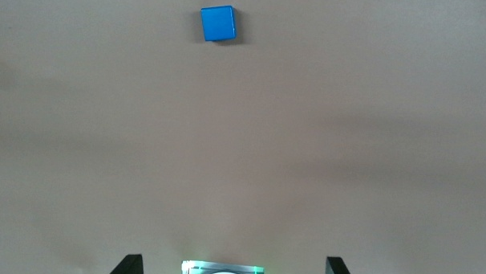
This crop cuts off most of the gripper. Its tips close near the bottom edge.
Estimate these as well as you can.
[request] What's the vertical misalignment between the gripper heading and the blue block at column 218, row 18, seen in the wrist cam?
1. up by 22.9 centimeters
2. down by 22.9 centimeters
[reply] 1
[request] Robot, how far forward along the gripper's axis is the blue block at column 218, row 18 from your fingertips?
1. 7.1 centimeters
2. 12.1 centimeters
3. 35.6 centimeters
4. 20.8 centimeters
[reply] 3
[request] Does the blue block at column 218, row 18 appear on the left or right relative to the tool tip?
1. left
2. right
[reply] 1
